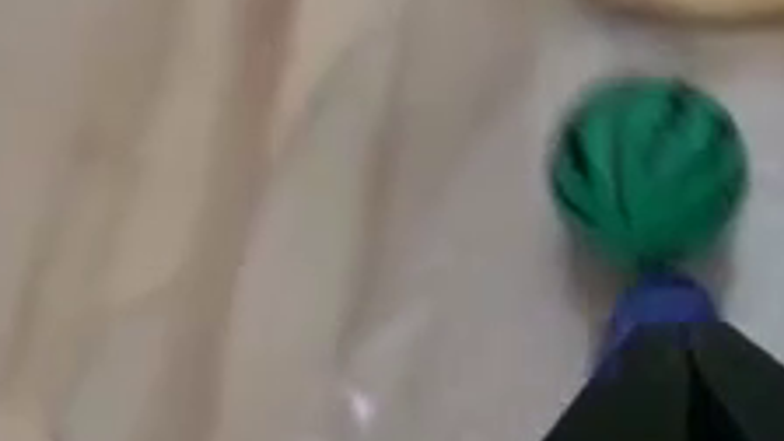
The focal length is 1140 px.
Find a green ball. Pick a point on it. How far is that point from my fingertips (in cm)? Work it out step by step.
Where the fingertips would meet: at (675, 365), depth ≈ 10.9 cm
Green ball: at (649, 148), depth ≈ 33.5 cm
Ahead = object depth - fingertip depth = 33.5 - 10.9 = 22.6 cm
Right of the fingertips ≈ 1.4 cm
Down from the fingertips ≈ -2.6 cm
Distance = √(ahead² + right² + down²) = √(22.6² + 1.4² + (-2.6)²) = 22.8 cm
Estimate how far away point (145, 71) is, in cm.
43.3
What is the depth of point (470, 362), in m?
0.365
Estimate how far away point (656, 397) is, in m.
0.085
